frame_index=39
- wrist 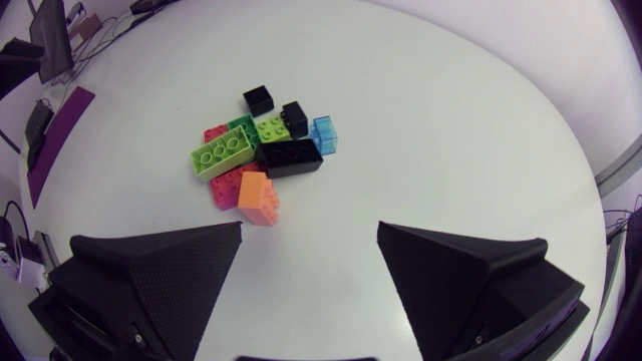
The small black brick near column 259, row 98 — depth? approx. 275 millimetres
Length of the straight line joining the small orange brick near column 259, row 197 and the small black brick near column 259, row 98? approx. 151 millimetres
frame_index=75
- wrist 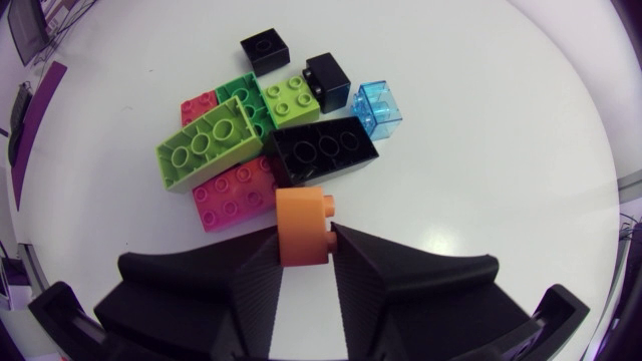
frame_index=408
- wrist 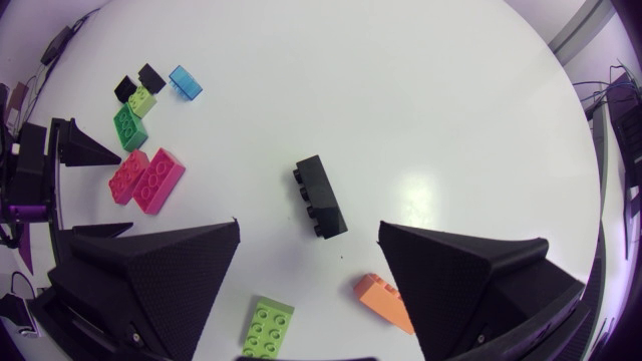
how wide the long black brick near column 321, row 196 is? approx. 22 millimetres
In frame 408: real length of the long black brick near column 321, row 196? approx. 62 millimetres
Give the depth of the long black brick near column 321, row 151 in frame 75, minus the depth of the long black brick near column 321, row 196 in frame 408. -44 millimetres
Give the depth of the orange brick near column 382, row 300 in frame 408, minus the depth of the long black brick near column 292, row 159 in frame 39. -73 millimetres
